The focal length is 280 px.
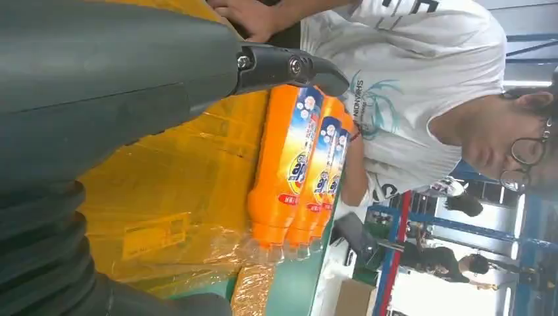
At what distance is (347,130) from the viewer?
532 mm

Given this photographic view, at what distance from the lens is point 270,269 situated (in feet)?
1.750

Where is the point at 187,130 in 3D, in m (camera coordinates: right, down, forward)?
(-0.101, -0.031, 0.296)

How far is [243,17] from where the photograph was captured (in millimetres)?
525

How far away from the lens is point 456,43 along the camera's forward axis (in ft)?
1.770

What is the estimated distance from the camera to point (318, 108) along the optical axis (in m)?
0.417

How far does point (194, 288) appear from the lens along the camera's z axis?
35.6cm

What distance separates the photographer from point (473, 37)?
0.530 metres

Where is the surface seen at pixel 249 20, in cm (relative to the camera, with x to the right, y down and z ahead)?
(-6.4, -26.5, 53.2)

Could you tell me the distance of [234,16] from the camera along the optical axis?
0.516 metres

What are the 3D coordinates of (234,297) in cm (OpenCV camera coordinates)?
(-7.6, 21.5, 43.7)

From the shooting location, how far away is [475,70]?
0.551 metres
